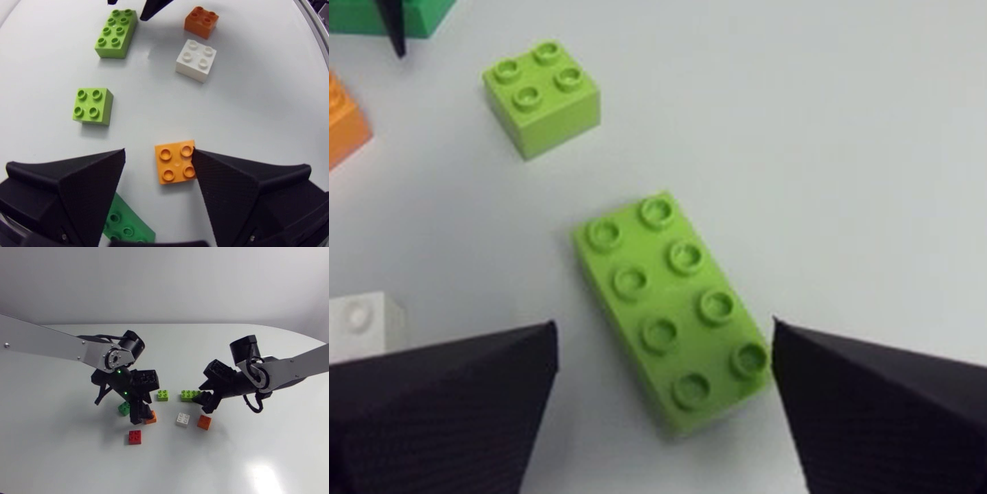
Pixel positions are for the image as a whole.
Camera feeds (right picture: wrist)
Operator: How far away from the viewer does the long light green brick @ x=675, y=312 sit, in mm? Answer in JSON.
Robot: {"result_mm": 134}
Operator: Is the long light green brick @ x=675, y=312's width bigger than 62 mm? Answer in JSON.
Robot: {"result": false}
